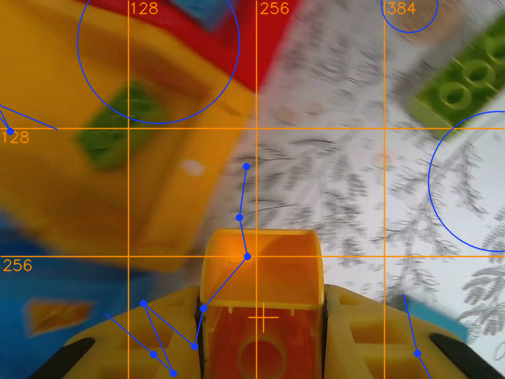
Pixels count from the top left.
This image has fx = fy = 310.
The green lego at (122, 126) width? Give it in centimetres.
About 3.5 centimetres.
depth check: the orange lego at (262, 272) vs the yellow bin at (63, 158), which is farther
The yellow bin.
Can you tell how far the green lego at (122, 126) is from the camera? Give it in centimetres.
About 21.4 centimetres.
